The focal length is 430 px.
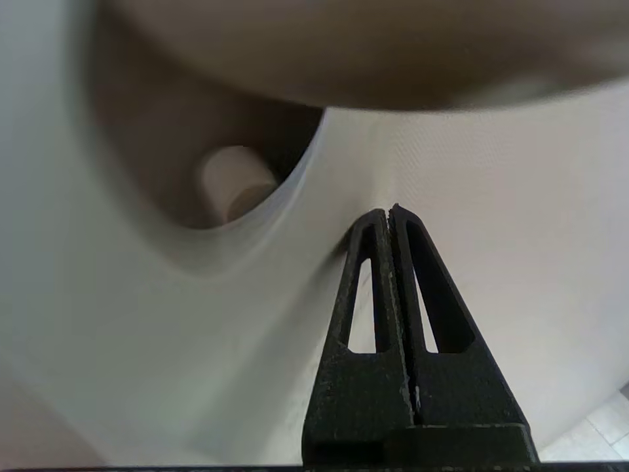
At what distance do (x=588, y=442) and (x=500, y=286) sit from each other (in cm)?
93.4

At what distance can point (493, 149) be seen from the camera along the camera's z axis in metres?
0.180

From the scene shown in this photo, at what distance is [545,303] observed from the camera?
350 mm

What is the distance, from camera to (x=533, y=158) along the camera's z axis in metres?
0.199

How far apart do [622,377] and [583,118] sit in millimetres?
976

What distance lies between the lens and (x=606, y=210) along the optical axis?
289 millimetres

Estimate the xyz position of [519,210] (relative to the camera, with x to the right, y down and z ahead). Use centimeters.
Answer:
(11.1, -1.4, 22.3)

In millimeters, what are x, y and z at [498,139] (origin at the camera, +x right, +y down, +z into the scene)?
(79, -41, 177)

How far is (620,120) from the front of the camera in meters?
0.218

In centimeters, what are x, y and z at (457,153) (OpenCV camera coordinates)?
(5.8, -3.4, 16.9)

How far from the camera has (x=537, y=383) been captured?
51.8 cm

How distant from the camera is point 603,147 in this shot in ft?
0.745

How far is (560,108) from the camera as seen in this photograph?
18.3 cm

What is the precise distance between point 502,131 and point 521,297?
0.181 metres

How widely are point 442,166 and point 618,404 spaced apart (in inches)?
45.08

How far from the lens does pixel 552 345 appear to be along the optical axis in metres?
0.440
